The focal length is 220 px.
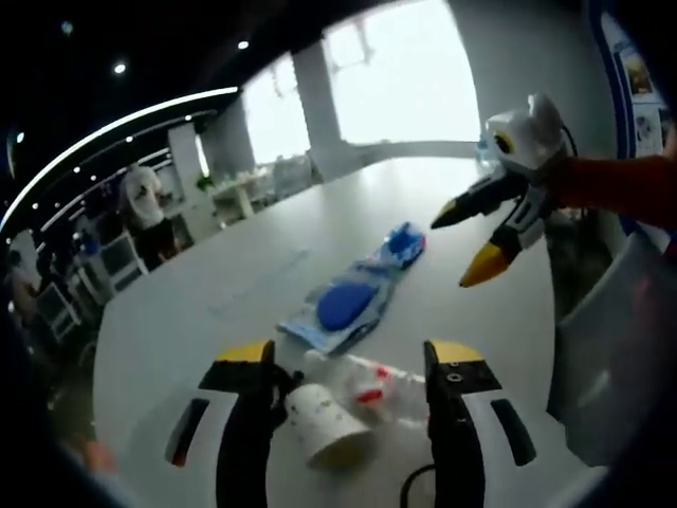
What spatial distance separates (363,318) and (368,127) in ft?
8.663

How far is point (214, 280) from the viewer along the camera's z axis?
535 millimetres

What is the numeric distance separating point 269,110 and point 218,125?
7.101 feet

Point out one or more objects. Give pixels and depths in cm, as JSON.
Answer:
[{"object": "white paper cup", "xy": [323, 423], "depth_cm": 15.0}, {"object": "white table", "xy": [211, 308], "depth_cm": 42.4}, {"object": "small blue wrapper", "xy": [404, 243], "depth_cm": 49.9}]

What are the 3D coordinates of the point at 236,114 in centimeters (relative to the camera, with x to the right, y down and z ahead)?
(-241.6, -290.1, 380.5)

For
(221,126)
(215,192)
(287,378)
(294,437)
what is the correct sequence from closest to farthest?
(294,437) → (287,378) → (215,192) → (221,126)

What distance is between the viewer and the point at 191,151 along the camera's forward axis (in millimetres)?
4127

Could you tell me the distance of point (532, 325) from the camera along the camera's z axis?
23.7 centimetres

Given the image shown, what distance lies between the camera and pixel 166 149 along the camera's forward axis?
368.5 centimetres

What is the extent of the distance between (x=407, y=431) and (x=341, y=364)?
4.27 inches

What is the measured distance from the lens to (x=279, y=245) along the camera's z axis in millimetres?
656

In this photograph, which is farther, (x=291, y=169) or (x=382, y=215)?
(x=291, y=169)

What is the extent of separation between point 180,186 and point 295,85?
143.21 inches

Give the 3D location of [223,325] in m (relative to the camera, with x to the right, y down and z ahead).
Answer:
(-0.242, 0.149, 0.371)

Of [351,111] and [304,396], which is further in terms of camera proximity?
[351,111]

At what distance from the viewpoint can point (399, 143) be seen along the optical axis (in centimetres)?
225.8

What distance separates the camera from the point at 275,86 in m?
2.957

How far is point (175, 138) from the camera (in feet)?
12.100
